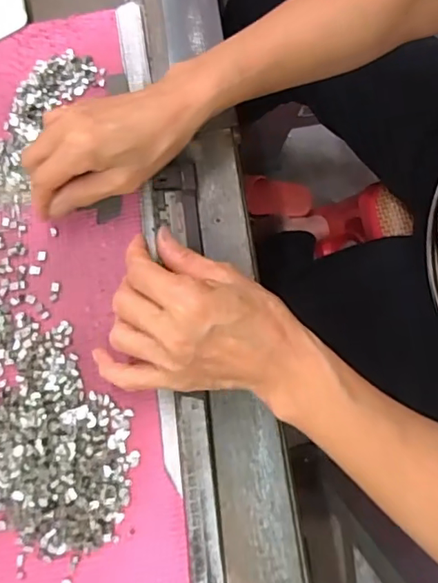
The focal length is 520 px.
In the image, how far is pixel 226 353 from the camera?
0.333 m

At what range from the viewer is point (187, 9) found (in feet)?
1.334

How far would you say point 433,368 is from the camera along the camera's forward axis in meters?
0.606

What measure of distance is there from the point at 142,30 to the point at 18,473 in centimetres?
33.3

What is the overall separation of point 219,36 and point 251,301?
0.235 meters

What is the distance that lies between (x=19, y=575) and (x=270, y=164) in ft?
2.774

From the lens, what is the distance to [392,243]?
0.621m

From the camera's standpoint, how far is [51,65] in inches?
15.85

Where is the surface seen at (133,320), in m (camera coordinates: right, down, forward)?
(-0.053, 0.013, 0.343)

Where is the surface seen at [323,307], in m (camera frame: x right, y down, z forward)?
(0.123, 0.010, 0.630)

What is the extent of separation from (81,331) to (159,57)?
22.8cm

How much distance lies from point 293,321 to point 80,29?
0.299m

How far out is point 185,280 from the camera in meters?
0.327

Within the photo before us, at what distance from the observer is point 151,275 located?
33.3cm

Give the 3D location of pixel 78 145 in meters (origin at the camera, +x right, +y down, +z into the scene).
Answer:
(-0.090, -0.095, 0.321)

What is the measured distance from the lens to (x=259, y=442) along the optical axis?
0.393 m

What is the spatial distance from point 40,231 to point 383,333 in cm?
40.0

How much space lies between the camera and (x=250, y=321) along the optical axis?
33.1cm
